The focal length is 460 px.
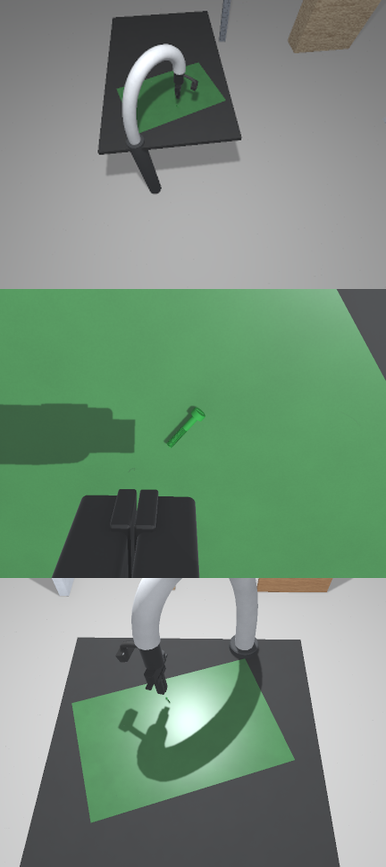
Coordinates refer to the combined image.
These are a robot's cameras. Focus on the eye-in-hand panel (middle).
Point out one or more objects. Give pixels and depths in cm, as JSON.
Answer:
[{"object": "bolt", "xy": [185, 427], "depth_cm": 18.4}]

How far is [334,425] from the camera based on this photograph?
189 millimetres

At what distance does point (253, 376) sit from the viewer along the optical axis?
178 mm

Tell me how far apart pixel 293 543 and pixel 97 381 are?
0.118m

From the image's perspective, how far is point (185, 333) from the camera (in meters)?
0.169

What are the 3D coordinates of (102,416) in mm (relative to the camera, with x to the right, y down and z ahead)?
(-37, -7, 186)

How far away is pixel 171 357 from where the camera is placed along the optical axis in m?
0.173

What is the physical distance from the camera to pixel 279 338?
0.558 feet

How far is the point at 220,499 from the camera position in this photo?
0.677ft

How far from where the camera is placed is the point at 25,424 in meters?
0.187

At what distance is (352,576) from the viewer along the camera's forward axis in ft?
0.753

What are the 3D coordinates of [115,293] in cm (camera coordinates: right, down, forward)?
(-2.8, -5.1, 16.1)
